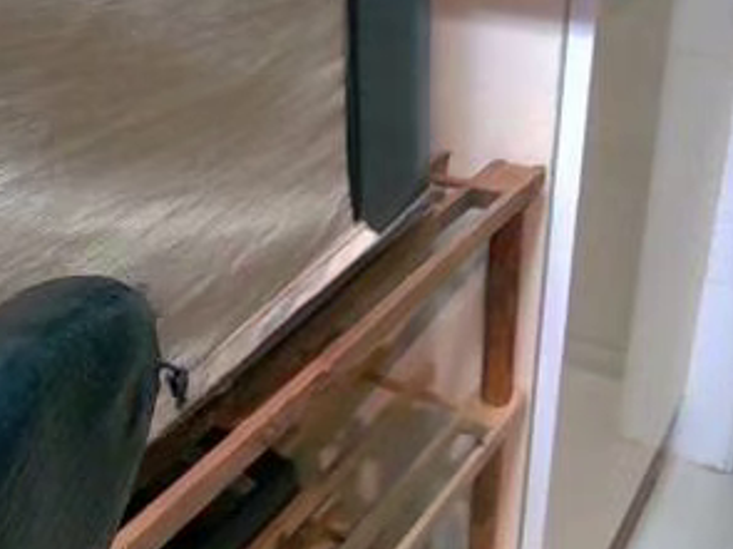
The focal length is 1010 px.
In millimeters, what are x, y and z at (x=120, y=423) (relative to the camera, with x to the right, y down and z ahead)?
(-22, 13, 93)

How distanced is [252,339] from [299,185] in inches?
2.66

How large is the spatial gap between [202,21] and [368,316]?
7.96 inches

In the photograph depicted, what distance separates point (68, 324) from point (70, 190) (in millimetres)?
236

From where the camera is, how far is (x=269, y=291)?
0.424 meters

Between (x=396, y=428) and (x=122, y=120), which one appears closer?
(x=122, y=120)

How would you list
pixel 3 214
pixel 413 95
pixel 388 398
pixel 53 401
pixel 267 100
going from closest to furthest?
1. pixel 53 401
2. pixel 3 214
3. pixel 267 100
4. pixel 413 95
5. pixel 388 398

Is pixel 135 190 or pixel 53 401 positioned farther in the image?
pixel 135 190

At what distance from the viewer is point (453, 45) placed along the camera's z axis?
25.58 inches

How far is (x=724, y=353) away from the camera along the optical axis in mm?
1172

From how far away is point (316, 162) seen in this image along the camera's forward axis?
0.438 meters

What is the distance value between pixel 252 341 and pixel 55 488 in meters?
0.345

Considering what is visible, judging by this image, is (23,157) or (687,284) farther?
(687,284)

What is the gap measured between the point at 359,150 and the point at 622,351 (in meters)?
0.481

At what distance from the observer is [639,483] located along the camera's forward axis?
108.9cm

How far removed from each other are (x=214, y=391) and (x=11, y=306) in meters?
0.326

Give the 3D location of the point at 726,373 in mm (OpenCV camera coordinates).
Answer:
(426, 117, 1182)

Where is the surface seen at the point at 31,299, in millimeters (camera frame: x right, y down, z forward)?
(-29, 2, 88)

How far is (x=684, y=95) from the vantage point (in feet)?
2.766

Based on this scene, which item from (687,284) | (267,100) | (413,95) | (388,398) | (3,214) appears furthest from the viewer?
(687,284)

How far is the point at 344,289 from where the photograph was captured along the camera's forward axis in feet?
1.657

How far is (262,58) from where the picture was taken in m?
0.380

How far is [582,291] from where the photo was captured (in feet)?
2.387
